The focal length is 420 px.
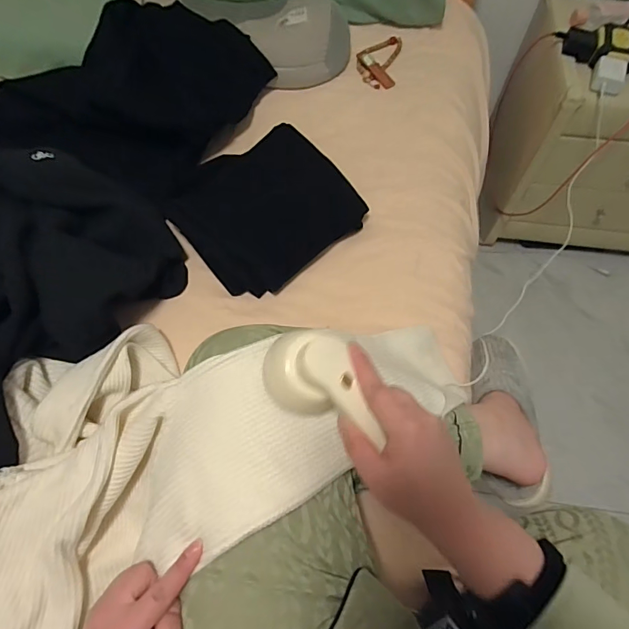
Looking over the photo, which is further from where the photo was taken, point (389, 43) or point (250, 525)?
point (389, 43)

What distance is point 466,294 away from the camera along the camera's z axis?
700 mm

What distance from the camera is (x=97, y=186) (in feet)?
2.25

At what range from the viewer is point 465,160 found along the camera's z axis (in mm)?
806

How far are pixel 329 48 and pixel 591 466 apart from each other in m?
1.11

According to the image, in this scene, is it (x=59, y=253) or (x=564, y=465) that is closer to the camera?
(x=59, y=253)

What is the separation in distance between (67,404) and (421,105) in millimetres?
789

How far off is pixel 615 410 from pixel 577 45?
0.84 metres

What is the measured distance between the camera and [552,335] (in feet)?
3.77

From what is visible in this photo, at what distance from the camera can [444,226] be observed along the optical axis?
0.73 meters

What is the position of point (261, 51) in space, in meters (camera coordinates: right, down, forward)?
(-0.104, -0.514, 0.827)

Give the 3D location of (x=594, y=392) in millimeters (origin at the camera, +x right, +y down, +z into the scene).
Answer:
(712, 200, 1074)

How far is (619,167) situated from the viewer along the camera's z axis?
3.123 feet

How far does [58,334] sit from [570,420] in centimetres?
112.9

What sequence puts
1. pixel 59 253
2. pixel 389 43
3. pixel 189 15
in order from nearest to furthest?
pixel 59 253 < pixel 189 15 < pixel 389 43

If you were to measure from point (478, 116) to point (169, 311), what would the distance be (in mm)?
755

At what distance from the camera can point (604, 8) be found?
913 millimetres

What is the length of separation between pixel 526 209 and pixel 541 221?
4.7cm

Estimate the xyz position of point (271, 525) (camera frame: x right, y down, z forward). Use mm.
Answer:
(-38, 184, 368)

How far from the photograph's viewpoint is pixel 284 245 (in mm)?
652

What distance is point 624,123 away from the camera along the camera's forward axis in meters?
0.86

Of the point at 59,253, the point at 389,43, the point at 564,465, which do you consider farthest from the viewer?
the point at 564,465

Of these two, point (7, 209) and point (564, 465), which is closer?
point (7, 209)
